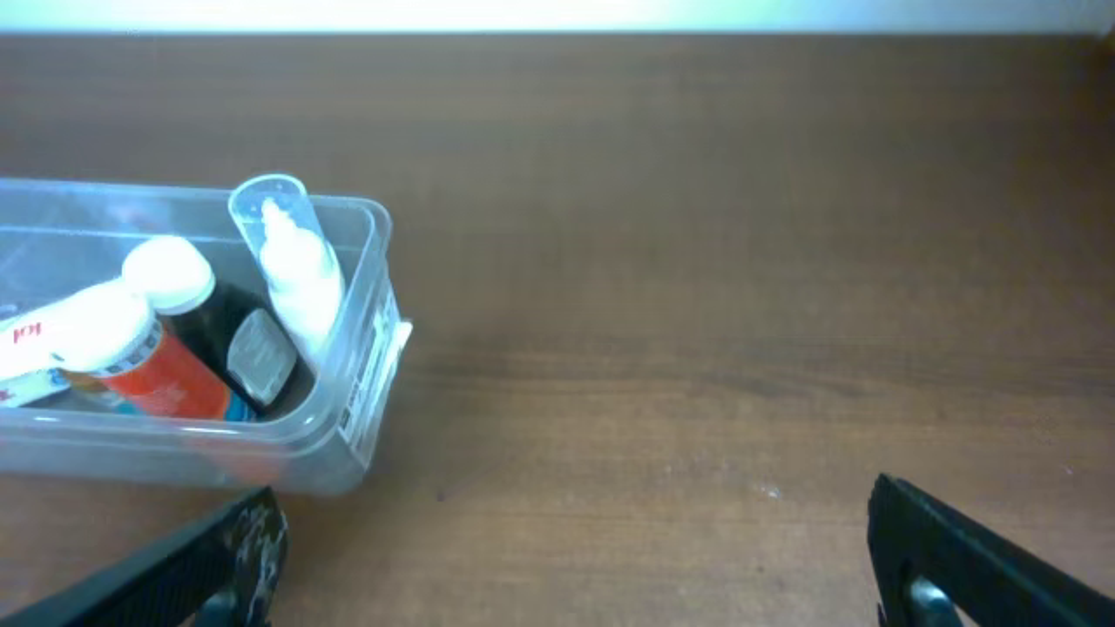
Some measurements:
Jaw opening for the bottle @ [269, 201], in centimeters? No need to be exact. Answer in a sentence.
The bottle @ [269, 201] is approximately 3 cm in width.
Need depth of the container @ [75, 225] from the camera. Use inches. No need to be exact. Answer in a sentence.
The container @ [75, 225] has a depth from the camera of 12 in.
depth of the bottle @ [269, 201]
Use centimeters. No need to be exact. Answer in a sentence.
Relative to the camera, the bottle @ [269, 201] sits at a depth of 23 cm.
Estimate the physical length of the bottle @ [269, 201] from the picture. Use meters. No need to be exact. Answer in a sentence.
Based on the photo, the length of the bottle @ [269, 201] is estimated at 0.07 m.
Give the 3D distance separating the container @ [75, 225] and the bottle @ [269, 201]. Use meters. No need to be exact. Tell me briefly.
Straight-line distance, the container @ [75, 225] to the bottle @ [269, 201]: 0.17 m.
